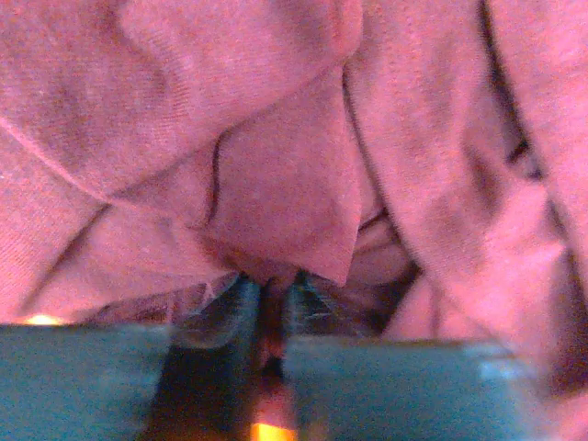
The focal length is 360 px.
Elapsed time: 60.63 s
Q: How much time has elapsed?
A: The elapsed time is 60.63 s.
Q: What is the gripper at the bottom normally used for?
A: Grasping and holding things.
Q: how far between the crumpled t-shirt at x=277, y=175 and the spot at pixel x=285, y=58
Use centimeters.
A: 3.3
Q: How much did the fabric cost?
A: Can't tell from the photo.
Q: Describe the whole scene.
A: A close-up shows pinkish-red fabric, folded and wrinkled, filling most of the view. Blurry bluish-grey gripper jaws reach in from the bottom edge, with small bright spots of light near them.
Q: Depth-wise, which is further back, the spot at pixel x=392, y=204 or the spot at pixel x=246, y=105?
A: spot at pixel x=392, y=204
